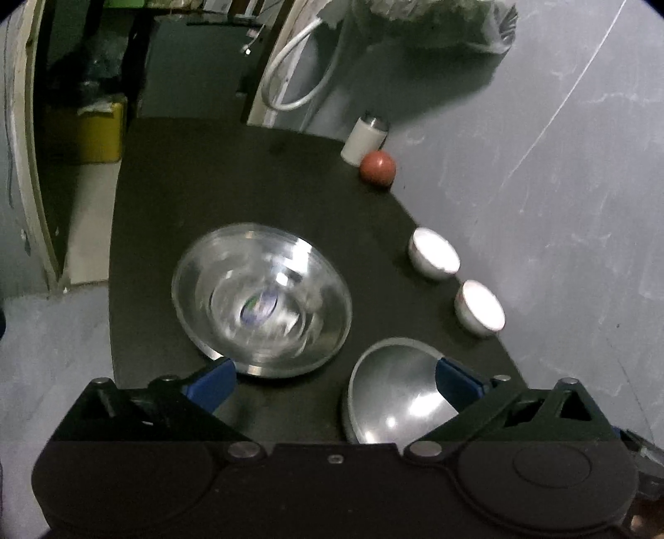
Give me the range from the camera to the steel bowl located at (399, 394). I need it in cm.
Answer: 26.8 cm
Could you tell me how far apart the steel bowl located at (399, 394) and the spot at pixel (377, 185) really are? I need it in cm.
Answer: 42.5 cm
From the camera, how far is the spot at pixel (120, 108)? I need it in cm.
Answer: 108.8 cm
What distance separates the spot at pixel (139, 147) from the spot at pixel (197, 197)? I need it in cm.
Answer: 16.1 cm
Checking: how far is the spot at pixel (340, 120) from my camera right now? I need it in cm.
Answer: 71.4 cm
